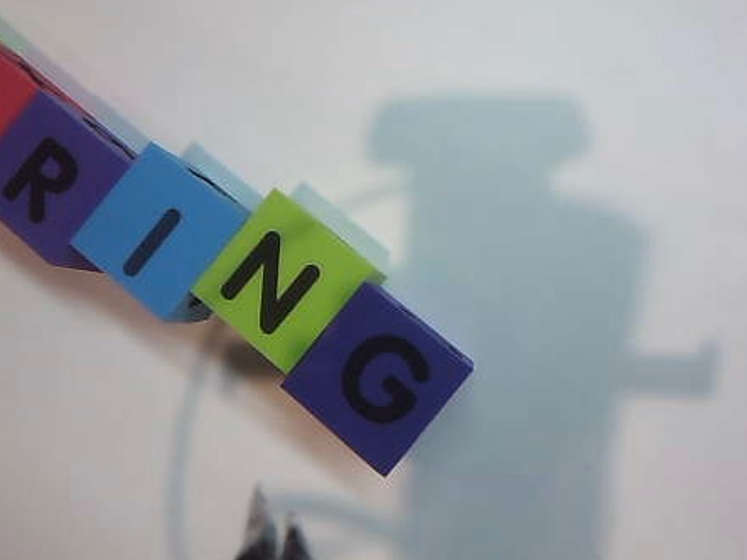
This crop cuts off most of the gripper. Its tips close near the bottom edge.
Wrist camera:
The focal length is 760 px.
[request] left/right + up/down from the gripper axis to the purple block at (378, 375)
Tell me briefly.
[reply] Move the gripper 0.016 meters right and 0.102 meters down.
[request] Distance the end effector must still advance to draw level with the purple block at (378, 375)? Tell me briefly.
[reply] Approximately 0.146 meters.
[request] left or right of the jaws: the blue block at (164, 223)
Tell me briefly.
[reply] The blue block at (164, 223)? left.
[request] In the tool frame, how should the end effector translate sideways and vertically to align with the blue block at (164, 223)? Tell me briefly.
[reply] The gripper should go 0.065 meters left and 0.065 meters down.
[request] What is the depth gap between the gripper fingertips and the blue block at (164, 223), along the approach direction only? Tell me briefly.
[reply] 0.189 meters or so.
